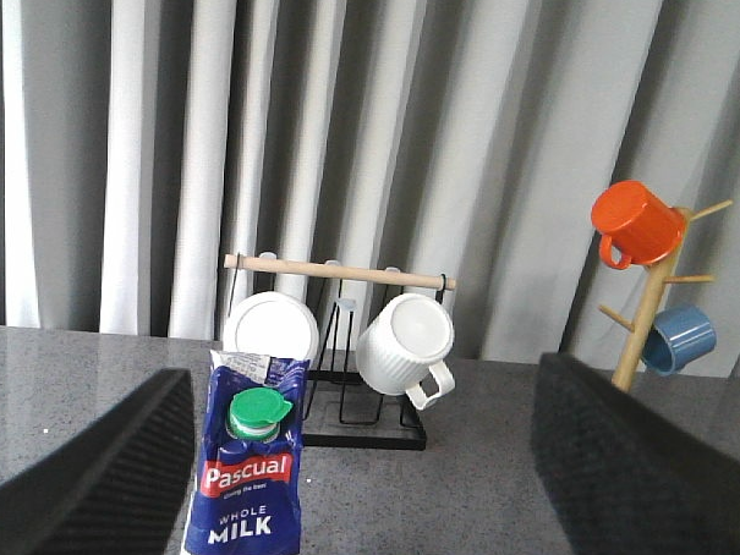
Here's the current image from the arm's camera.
Report the depth value at the green cap at <258, 411>. In inches, please. -> 13.8 inches
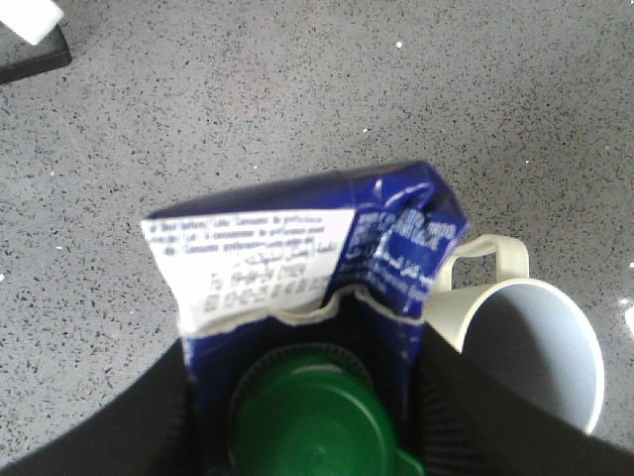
Report the depth value at the cup at <535, 351>. In inches, please. -> 10.5 inches
